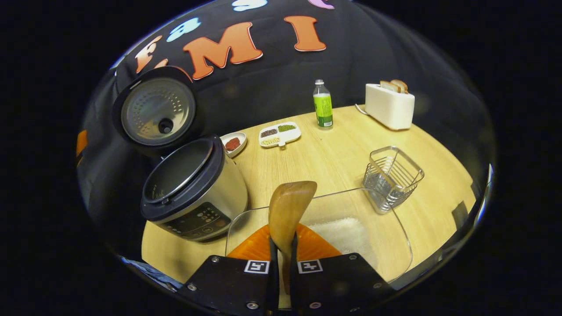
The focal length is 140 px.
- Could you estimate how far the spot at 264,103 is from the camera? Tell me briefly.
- Roughly 640 mm.
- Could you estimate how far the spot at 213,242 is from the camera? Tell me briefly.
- Roughly 235 mm.
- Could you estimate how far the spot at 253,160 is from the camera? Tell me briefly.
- Roughly 450 mm.
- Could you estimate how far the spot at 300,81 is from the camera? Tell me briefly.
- Roughly 568 mm.
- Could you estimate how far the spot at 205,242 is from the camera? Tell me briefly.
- Roughly 238 mm.
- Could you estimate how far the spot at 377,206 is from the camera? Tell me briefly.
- Roughly 198 mm.
